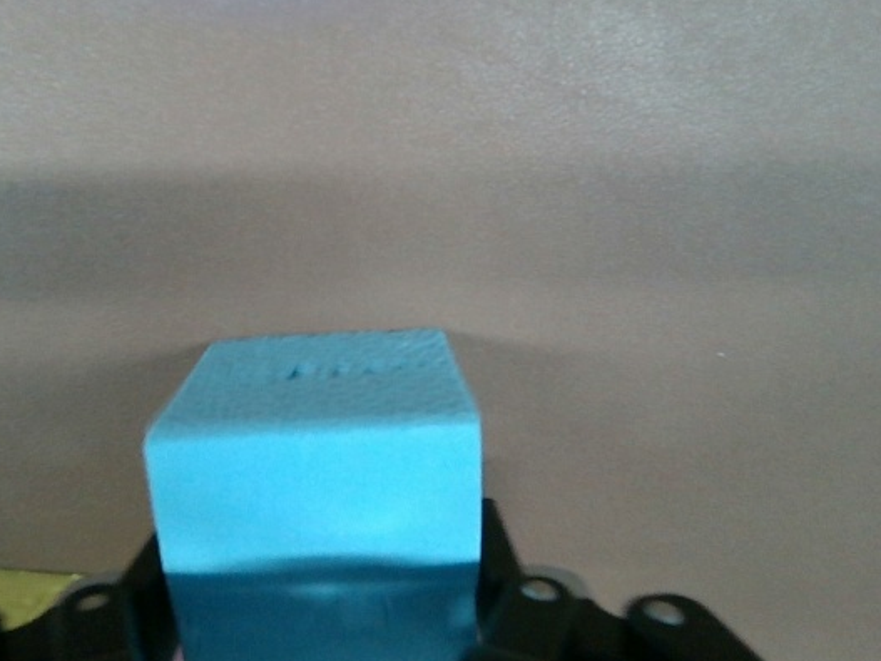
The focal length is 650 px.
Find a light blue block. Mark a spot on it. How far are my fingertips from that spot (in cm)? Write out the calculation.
Where the fingertips would meet: pixel (335, 522), depth: about 16.4 cm
Light blue block: pixel (316, 459), depth: about 11.5 cm
Forward = object depth - fingertip depth = 11.5 - 16.4 = -4.9 cm
Right of the fingertips: about 0.0 cm
Down from the fingertips: about -2.9 cm
Distance = sqrt(forward^2 + right^2 + down^2) = sqrt((-4.9)^2 + 0.0^2 + (-2.9)^2) = 5.7 cm
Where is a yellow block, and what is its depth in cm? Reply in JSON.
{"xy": [19, 594], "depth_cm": 17.3}
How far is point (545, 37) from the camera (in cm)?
15.4
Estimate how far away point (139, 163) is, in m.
0.157
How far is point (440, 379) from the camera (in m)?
0.133
